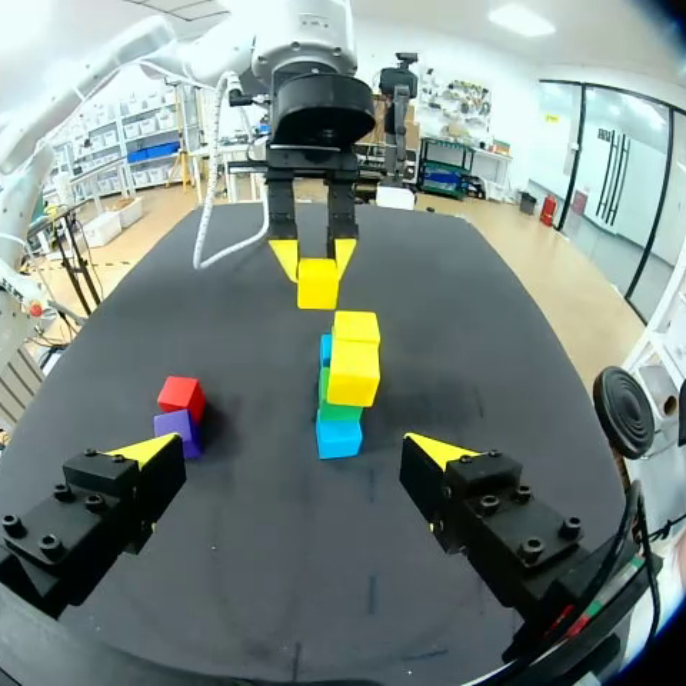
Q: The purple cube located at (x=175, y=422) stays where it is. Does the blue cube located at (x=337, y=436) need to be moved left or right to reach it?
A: Left
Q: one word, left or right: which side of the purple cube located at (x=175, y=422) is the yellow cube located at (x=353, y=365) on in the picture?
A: Right
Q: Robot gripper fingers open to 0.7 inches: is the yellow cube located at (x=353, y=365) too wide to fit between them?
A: Yes
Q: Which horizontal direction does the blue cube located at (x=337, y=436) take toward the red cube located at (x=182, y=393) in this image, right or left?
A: Left
